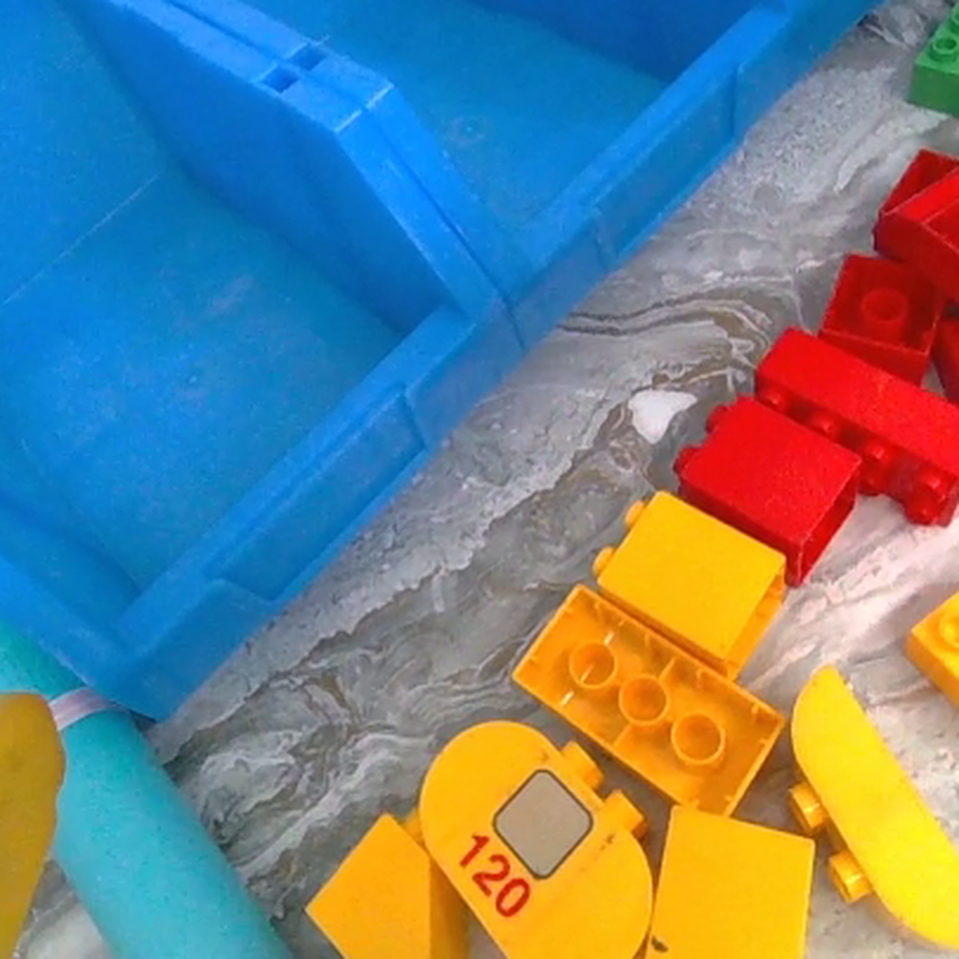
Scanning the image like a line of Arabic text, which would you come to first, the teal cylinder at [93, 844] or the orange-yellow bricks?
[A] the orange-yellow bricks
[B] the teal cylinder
A

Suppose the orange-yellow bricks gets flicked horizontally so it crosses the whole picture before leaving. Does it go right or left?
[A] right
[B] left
B

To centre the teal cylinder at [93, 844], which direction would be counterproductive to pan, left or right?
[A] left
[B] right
B

